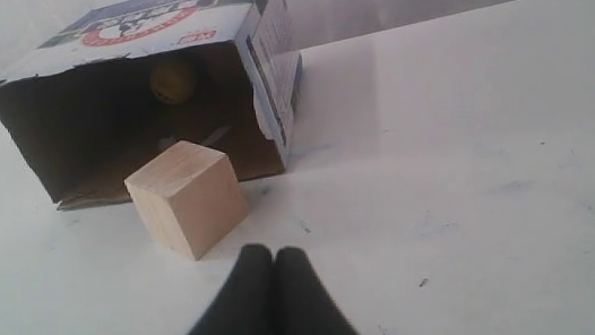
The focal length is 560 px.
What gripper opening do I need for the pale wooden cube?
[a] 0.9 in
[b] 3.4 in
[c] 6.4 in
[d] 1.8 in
b
